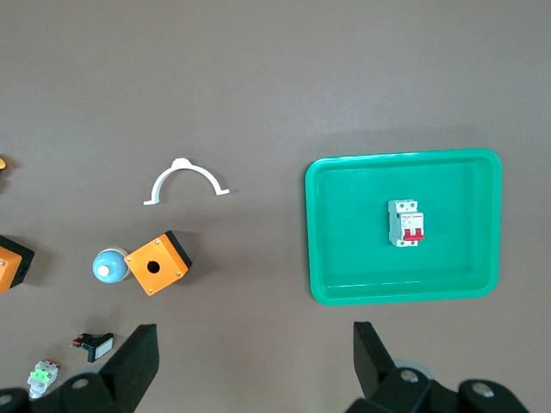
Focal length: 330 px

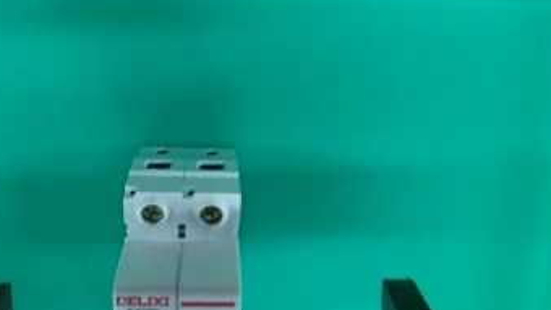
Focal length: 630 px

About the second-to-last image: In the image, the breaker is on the right.
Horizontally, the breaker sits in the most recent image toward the left.
